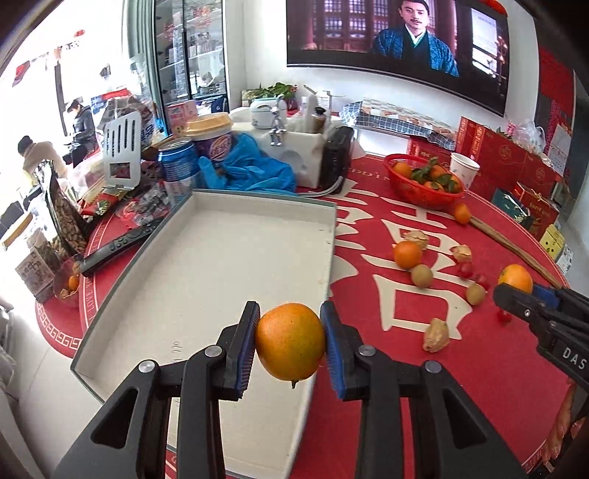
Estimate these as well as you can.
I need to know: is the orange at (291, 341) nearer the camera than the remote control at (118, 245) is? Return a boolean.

True

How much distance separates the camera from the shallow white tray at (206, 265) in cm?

About 24.9cm from the camera.

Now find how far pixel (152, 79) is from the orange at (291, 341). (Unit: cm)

The distance is about 269.7cm.

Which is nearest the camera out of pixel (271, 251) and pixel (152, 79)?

Looks like pixel (271, 251).

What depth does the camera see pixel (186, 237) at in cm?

Looks like 28.5cm.

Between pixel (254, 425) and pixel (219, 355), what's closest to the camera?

The nearer one is pixel (219, 355).

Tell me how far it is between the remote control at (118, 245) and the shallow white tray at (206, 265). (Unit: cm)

It's about 15.1cm.

